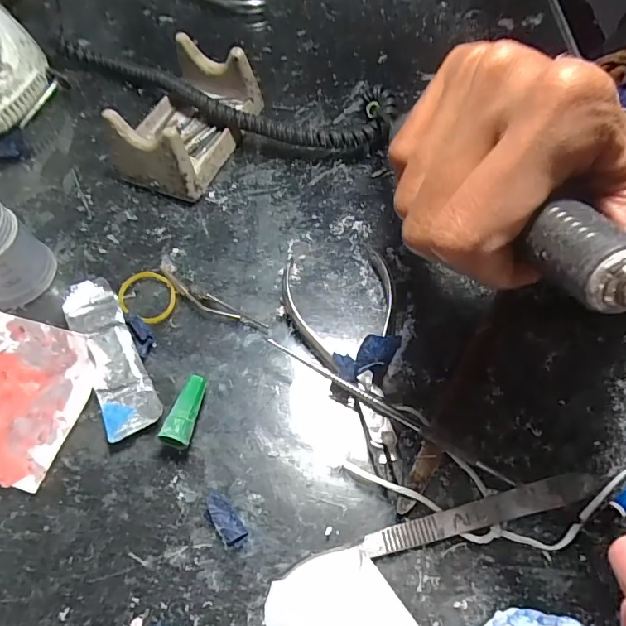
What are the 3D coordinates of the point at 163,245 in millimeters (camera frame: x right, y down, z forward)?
(-88, -40, 279)

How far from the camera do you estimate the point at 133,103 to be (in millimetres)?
345

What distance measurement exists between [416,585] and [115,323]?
184 millimetres

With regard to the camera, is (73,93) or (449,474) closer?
(449,474)

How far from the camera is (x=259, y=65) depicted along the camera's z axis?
1.182 feet

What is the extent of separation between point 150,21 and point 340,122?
19.9cm

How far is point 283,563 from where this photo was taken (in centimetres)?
19.6

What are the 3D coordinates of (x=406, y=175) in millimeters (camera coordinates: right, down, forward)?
(30, -45, 154)

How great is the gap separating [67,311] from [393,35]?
0.321 metres

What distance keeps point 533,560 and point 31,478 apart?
21.8 centimetres

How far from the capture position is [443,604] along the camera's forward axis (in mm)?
188

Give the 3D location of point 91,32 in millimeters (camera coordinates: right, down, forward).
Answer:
(-182, -231, 392)

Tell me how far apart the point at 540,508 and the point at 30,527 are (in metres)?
0.217

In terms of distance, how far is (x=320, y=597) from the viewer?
0.588ft

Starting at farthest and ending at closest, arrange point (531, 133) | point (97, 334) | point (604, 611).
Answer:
point (97, 334)
point (604, 611)
point (531, 133)

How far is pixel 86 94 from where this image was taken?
350 mm

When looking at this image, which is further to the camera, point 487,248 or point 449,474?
point 449,474

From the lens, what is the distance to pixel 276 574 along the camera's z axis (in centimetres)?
19.4

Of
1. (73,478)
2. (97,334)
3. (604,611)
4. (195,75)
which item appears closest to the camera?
(604,611)

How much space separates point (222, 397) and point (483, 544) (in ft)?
0.433

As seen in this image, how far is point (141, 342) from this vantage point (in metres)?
0.244

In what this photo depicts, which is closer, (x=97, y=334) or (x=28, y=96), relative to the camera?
(x=97, y=334)

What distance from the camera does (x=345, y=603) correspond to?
0.174m
